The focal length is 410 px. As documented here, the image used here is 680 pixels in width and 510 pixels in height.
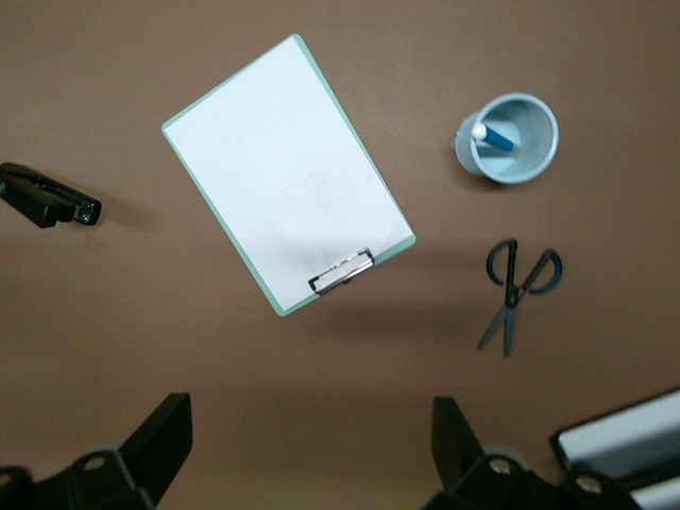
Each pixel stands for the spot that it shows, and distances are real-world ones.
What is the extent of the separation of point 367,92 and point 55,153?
44.1 cm

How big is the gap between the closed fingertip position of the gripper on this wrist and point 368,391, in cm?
45.6

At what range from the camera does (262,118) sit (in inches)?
21.18

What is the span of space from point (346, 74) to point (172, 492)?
686mm

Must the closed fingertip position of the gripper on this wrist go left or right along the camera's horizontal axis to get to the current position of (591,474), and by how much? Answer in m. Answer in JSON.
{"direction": "right", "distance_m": 0.071}

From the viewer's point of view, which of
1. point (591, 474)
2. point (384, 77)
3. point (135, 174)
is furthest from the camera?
point (135, 174)

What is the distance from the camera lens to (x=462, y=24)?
49.8 centimetres

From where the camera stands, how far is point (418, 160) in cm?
53.2

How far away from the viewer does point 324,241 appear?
559mm

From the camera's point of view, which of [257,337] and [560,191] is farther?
[257,337]

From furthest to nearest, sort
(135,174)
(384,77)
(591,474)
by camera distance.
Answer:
(135,174) > (384,77) > (591,474)

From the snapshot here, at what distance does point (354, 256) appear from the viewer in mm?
557

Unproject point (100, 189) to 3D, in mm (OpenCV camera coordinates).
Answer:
(-342, -95, 576)

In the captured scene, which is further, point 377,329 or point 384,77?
point 377,329

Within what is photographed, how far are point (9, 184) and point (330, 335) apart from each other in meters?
0.46

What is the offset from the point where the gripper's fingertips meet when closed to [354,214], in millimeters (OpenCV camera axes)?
(27, -117, 385)

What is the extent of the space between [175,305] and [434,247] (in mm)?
378

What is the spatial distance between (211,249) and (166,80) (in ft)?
0.76

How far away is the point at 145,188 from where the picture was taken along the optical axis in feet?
1.87

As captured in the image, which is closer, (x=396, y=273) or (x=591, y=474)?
(x=591, y=474)

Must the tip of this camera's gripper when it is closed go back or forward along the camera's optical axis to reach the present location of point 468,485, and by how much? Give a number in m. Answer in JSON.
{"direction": "back", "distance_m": 0.065}

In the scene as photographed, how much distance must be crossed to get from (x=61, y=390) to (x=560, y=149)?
80.6 cm

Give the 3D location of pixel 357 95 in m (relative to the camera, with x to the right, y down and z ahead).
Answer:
(0.019, -0.206, 0.524)

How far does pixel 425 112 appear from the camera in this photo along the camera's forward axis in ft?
1.71

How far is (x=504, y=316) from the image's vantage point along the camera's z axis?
556mm

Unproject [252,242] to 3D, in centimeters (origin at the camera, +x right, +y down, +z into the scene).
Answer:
(-12.5, -1.9, 56.9)

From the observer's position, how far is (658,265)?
52.8 cm
